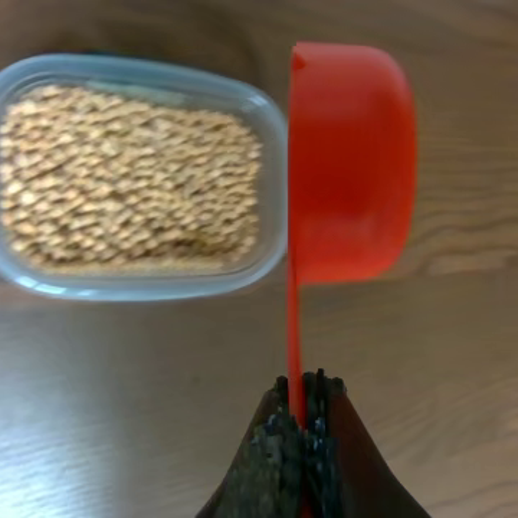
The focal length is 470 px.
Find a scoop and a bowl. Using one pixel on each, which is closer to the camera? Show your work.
Scoop: pixel (351, 107), depth ≈ 9.8 cm
Bowl: pixel (167, 85), depth ≈ 24.6 cm
Compare the depths: 9.8 < 24.6
Closer to the camera: scoop
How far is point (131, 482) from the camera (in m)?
0.320
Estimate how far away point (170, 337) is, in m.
0.324
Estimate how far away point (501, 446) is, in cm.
48.4
